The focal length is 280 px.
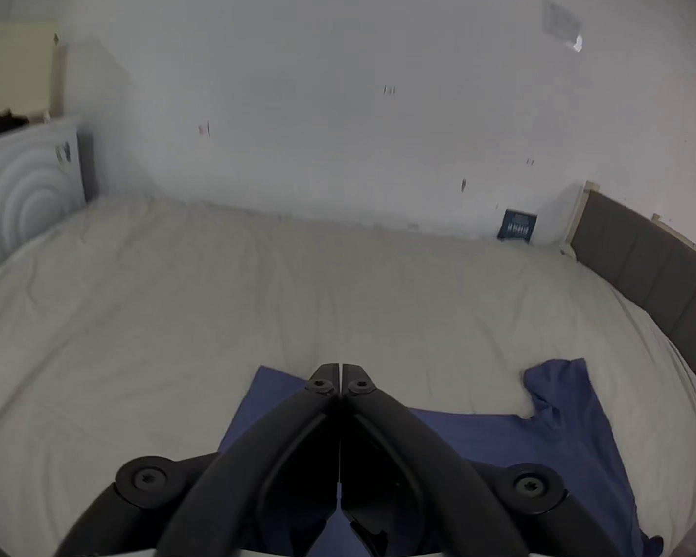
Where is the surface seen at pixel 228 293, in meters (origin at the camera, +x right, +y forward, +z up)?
(-0.229, 0.506, -0.034)

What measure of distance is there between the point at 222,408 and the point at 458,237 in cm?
91.6

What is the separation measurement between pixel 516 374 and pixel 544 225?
3.048ft

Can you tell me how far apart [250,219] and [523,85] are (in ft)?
3.621

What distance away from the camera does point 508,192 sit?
0.966 metres

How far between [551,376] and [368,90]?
933mm

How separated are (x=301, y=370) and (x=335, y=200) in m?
0.726

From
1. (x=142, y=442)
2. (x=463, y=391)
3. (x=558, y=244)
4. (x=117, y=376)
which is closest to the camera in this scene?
(x=142, y=442)

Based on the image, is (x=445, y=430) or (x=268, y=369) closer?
(x=445, y=430)

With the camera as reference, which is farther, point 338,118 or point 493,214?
point 493,214

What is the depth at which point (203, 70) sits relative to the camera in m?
0.707

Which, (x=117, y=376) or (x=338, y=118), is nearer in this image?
(x=117, y=376)

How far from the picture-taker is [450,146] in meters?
0.876

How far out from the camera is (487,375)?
42.9cm

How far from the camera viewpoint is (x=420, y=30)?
65.0 centimetres

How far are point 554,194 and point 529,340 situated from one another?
0.844 m

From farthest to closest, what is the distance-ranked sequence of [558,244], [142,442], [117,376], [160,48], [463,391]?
[558,244] → [160,48] → [463,391] → [117,376] → [142,442]

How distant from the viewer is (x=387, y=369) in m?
0.422

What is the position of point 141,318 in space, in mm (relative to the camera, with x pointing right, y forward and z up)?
(-359, 401, -82)

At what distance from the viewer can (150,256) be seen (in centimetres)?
55.4

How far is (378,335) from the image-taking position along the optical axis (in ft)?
1.593

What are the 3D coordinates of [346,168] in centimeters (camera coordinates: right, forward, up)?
(-0.5, 92.2, 38.4)

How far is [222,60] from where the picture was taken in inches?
27.31
